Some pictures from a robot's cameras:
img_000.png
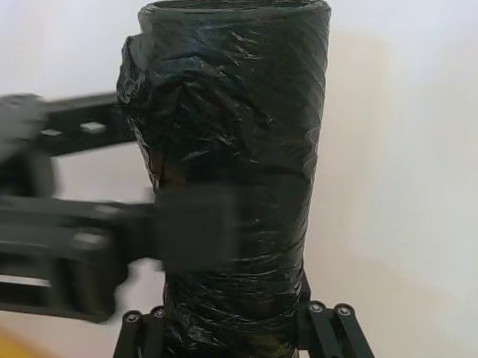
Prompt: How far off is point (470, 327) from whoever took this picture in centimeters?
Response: 20.4

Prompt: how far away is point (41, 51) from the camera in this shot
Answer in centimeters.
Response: 26.4

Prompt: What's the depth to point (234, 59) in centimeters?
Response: 9.2

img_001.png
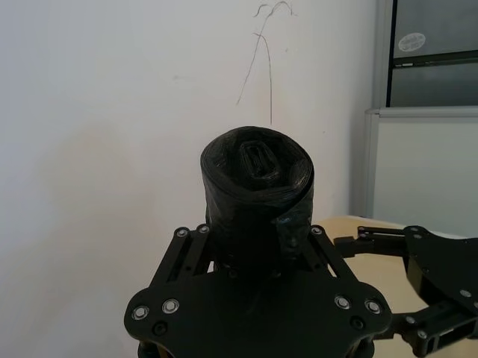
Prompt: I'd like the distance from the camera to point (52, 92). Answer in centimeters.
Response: 17.4

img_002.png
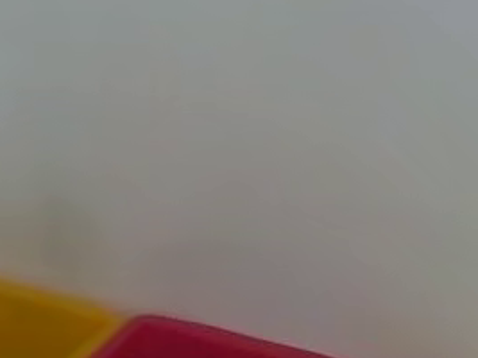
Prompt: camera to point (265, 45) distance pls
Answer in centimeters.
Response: 39.2

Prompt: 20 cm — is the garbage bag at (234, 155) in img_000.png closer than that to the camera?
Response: Yes

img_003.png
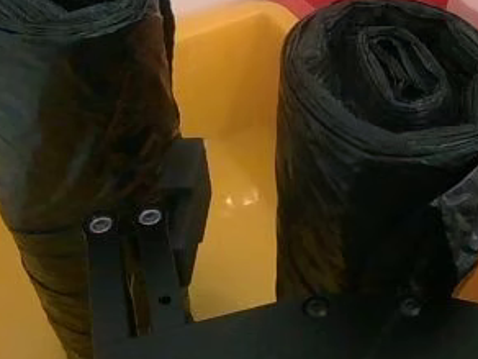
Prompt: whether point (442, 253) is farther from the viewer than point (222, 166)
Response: No

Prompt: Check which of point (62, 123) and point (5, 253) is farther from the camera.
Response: point (5, 253)

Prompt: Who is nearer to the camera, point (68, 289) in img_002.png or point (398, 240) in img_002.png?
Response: point (398, 240) in img_002.png

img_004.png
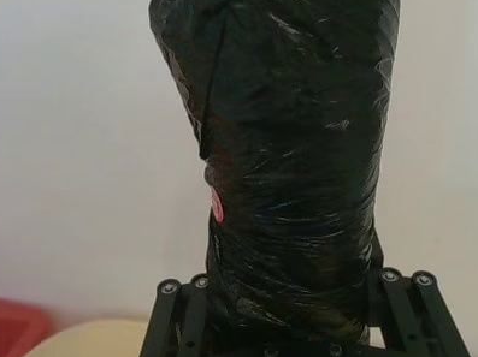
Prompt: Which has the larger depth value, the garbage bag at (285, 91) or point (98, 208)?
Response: point (98, 208)

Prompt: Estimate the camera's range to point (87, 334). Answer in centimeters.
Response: 32.7

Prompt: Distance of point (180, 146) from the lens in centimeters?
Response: 27.3

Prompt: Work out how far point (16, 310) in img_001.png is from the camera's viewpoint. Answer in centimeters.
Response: 16.7

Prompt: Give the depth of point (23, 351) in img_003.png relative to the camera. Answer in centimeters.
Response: 27.3

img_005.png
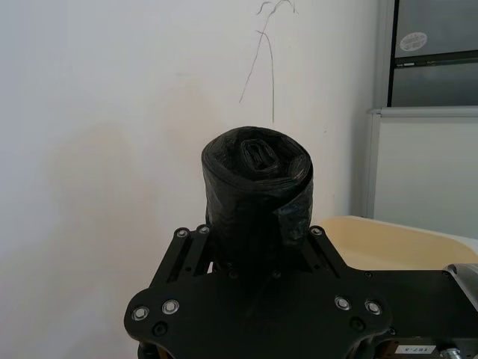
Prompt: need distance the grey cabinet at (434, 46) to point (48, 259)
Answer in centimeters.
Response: 127.1

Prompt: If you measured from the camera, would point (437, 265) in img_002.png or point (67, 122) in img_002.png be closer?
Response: point (437, 265) in img_002.png

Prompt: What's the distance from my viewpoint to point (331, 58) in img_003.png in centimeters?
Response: 12.0

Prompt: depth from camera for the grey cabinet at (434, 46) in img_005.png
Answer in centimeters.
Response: 101.7

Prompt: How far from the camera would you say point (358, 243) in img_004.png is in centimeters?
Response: 13.0

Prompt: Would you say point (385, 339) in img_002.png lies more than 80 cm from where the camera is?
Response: No

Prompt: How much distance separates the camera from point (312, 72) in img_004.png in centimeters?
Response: 9.6

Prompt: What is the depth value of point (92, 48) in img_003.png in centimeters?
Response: 13.7

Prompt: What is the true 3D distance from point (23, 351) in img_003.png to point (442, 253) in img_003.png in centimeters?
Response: 19.6

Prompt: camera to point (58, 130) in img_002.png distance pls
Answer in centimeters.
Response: 46.9

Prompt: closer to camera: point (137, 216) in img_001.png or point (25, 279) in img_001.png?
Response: point (25, 279) in img_001.png

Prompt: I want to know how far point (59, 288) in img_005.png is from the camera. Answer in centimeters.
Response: 18.5

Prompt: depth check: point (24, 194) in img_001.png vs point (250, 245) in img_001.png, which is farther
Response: point (24, 194) in img_001.png

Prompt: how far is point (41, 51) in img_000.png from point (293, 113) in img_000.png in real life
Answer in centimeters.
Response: 23.2

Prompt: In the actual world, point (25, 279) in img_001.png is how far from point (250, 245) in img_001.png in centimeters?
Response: 14.3

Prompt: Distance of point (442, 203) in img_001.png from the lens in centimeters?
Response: 78.6

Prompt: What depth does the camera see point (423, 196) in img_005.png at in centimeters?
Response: 80.3

